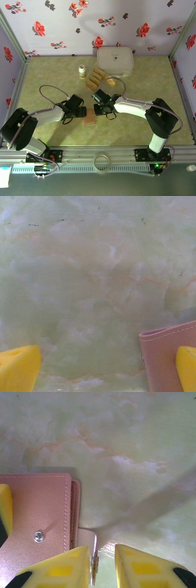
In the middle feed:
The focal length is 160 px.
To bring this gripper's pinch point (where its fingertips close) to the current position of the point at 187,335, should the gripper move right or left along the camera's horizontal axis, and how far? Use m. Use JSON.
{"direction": "right", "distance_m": 0.049}

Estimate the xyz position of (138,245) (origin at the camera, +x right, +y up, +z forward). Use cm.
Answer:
(2.6, 3.1, 10.1)

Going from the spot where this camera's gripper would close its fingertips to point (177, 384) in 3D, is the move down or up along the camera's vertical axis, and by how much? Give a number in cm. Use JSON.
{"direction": "down", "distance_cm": 2.6}

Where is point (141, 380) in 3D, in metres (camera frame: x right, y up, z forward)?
(0.028, -0.056, 0.102)

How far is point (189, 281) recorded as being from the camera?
10.4 centimetres

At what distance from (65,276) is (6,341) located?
5.1cm

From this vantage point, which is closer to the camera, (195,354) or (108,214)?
(195,354)

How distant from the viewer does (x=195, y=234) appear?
0.341ft

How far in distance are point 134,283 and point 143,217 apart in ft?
0.14

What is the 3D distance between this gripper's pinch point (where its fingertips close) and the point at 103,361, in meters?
0.01

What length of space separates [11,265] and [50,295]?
28 millimetres

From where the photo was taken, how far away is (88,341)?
9.9cm

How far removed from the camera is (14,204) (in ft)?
0.31

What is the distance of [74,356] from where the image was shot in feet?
0.32

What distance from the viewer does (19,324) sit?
9.6 centimetres

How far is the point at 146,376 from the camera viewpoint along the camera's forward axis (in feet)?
0.33

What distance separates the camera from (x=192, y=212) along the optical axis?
104mm

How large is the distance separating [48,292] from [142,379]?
0.266 feet

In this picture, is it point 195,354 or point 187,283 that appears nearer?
point 195,354

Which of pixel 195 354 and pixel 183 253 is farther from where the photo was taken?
pixel 183 253

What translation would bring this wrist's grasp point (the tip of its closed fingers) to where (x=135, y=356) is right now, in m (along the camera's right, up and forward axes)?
(0.018, -0.010, 0.006)

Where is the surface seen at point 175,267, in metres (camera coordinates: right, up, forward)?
(0.051, 0.018, 0.103)

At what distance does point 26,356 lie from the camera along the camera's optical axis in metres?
0.08

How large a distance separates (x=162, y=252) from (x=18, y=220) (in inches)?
3.53
